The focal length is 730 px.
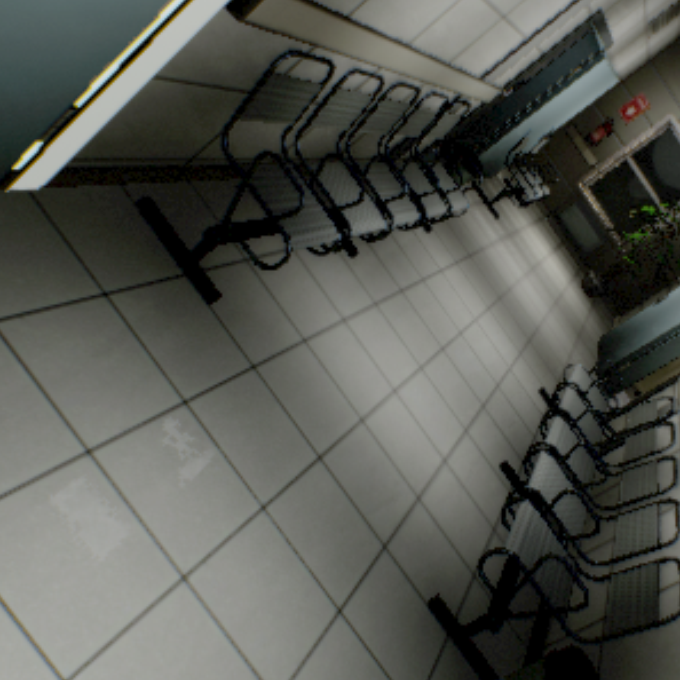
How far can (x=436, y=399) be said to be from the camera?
460cm

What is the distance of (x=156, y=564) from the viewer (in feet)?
8.03

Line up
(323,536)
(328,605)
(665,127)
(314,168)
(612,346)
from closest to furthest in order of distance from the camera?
1. (328,605)
2. (323,536)
3. (314,168)
4. (612,346)
5. (665,127)

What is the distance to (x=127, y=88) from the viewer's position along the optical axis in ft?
8.91

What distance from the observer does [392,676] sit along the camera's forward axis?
9.53 ft

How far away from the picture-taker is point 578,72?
24.2 feet

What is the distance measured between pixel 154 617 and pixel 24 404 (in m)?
0.75

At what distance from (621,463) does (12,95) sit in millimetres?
4111

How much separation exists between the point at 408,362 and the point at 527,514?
1375mm

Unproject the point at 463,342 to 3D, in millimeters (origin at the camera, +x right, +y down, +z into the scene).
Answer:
(973, 18, 5518)

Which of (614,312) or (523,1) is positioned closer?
(523,1)

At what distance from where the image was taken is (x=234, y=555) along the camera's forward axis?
8.83 feet

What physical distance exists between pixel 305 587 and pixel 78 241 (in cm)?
157

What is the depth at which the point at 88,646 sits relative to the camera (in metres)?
2.14

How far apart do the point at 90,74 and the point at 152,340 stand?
0.98 m

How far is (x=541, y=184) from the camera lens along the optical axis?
29.2ft

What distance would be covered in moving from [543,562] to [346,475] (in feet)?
3.34

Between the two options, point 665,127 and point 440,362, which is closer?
point 440,362

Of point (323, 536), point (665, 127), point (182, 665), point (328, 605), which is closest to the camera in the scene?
point (182, 665)

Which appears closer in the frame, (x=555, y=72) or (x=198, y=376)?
(x=198, y=376)

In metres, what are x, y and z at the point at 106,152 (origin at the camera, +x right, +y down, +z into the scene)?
(-0.88, -0.74, 3.14)

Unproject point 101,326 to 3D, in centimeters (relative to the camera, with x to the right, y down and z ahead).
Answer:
(-82, -5, 287)

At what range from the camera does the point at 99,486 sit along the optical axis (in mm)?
2467
